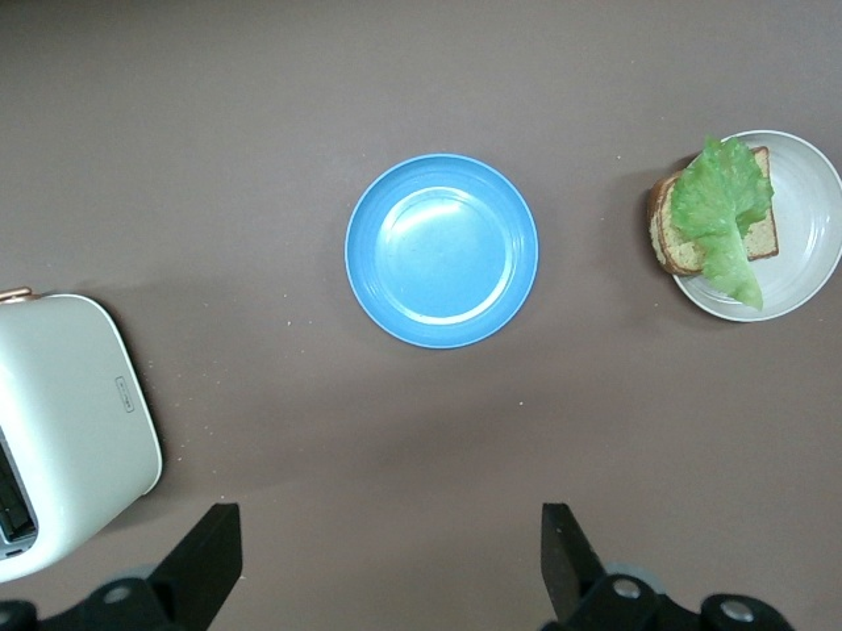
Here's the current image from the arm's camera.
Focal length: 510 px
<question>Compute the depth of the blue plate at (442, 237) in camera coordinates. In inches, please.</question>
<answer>21.0</answer>
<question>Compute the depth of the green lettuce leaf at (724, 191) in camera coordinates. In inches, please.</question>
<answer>19.0</answer>
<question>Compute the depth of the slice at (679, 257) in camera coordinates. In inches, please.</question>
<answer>19.9</answer>
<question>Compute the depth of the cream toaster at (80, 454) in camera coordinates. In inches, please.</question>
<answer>17.0</answer>
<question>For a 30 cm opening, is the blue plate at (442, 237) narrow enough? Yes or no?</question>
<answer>yes</answer>
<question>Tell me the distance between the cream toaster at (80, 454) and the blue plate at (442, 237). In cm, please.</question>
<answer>38.6</answer>
